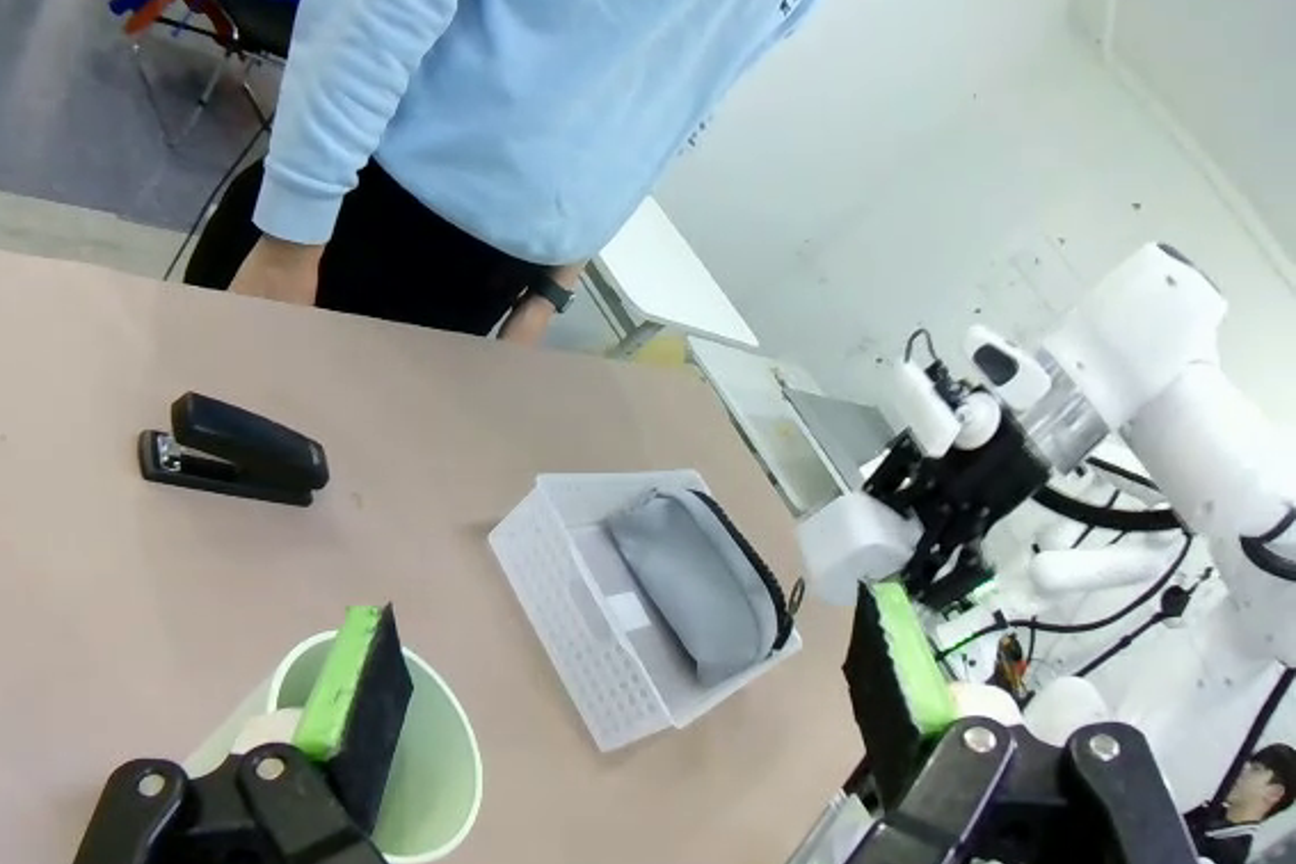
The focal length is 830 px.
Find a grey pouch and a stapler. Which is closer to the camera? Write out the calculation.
Grey pouch: pixel (691, 581), depth ~ 73.8 cm
Stapler: pixel (234, 453), depth ~ 45.5 cm
Depths: 45.5 < 73.8
Closer: stapler
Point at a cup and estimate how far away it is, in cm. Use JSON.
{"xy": [424, 773], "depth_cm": 29.2}
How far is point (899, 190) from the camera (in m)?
3.29
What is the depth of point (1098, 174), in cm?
278.6
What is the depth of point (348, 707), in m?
0.12
